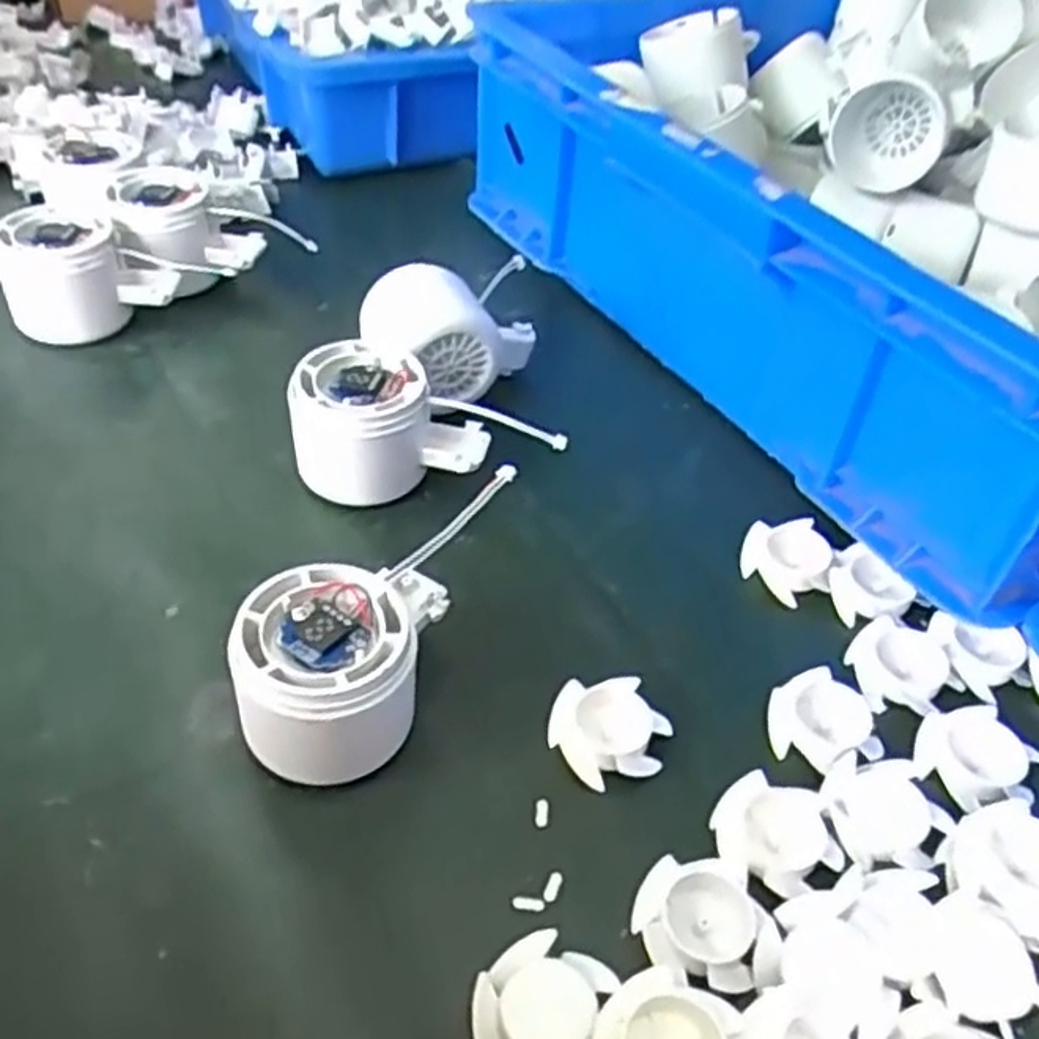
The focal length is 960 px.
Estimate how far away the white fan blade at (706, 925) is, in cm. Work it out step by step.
Edge pixels: (630, 929), (778, 929)
Real span ≈ 4.5 cm
Span in the image = 778 - 630 = 148 px
Distance = focal length · real span / span in the image = 960 · 4.5 / 148 = 29.2 cm
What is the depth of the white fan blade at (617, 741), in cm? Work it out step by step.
Edge pixels: (546, 734), (672, 734)
Real span ≈ 4.5 cm
Span in the image = 672 - 546 = 126 px
Distance = focal length · real span / span in the image = 960 · 4.5 / 126 = 34.3 cm
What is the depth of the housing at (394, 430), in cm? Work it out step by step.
Edge pixels: (318, 497), (545, 430)
Real span ≈ 10.5 cm
Span in the image = √((545 - 318)² + (497 - 430)²) = 237 px
Distance = focal length · real span / span in the image = 960 · 10.5 / 237 = 42.5 cm
